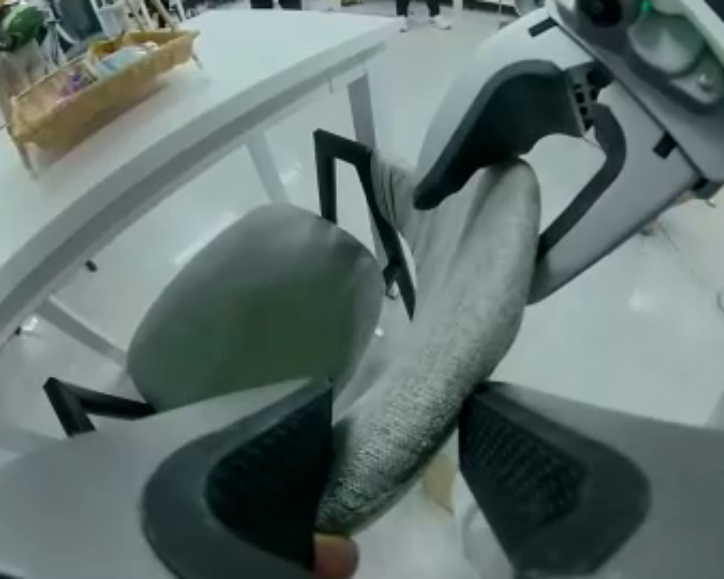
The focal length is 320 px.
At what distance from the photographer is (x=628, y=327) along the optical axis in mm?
837

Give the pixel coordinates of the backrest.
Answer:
(433, 324)

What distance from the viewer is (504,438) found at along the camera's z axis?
0.252 feet

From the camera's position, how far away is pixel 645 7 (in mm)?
60

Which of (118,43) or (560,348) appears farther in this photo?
(560,348)

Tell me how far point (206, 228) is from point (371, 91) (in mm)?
1090

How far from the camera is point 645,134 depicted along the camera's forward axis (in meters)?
0.090

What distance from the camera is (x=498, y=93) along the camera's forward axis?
0.393ft

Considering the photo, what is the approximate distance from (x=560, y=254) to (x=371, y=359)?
829mm

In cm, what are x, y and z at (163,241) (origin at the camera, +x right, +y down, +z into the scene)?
(-86.1, -17.9, 128.5)

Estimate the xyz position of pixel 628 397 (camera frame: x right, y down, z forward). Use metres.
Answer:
(0.735, 0.343, 0.746)

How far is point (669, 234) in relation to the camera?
37.31 inches

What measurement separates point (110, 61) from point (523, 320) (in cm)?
107.4

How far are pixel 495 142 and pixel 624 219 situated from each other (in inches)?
2.92

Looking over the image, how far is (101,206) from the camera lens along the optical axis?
9.24 inches

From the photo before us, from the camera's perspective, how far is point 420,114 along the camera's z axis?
1.528 meters

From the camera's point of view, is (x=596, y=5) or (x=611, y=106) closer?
(x=596, y=5)

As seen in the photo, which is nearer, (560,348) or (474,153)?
(474,153)
